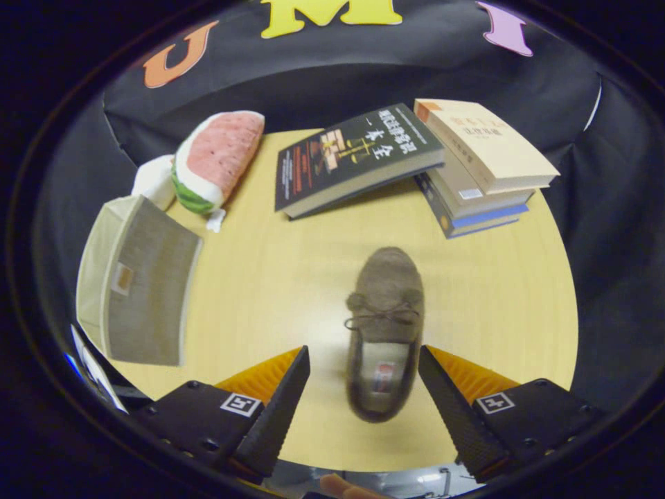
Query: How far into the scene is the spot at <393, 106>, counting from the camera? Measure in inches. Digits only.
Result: 12.4
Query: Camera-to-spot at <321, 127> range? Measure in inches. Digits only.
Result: 22.7
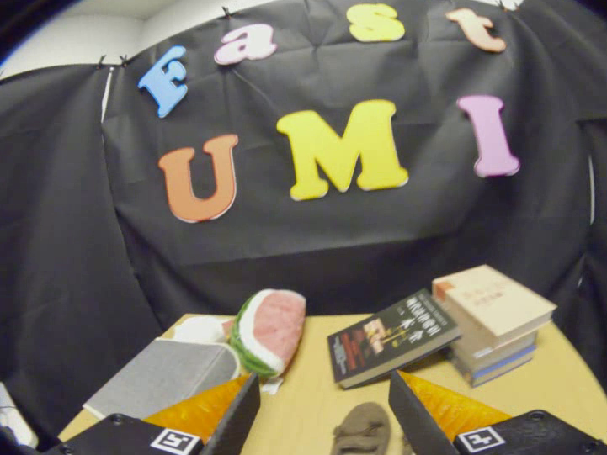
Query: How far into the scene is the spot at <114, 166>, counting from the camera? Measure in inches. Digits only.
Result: 37.7
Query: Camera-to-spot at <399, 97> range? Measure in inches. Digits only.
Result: 28.0
